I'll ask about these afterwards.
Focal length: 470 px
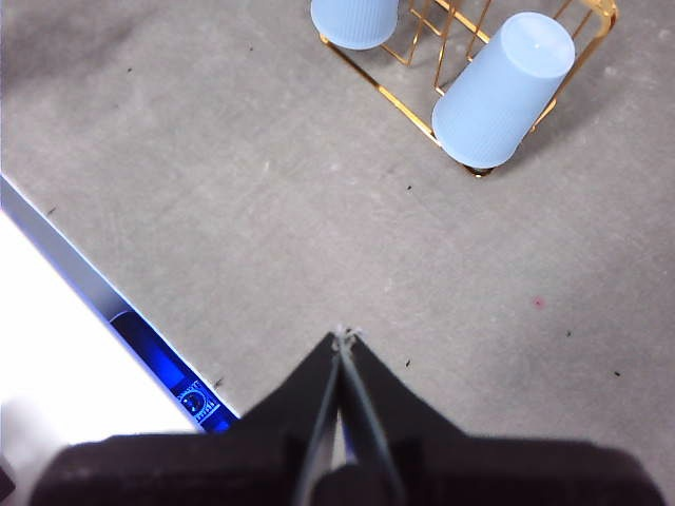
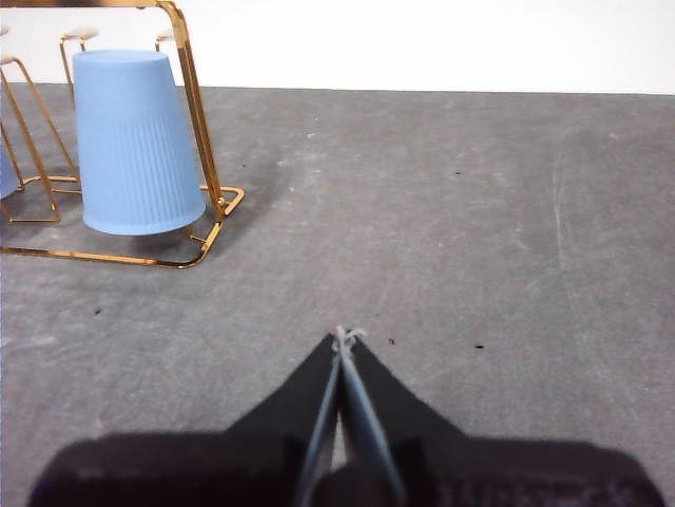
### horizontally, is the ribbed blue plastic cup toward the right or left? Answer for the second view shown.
left

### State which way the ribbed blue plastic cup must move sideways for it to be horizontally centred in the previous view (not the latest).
left

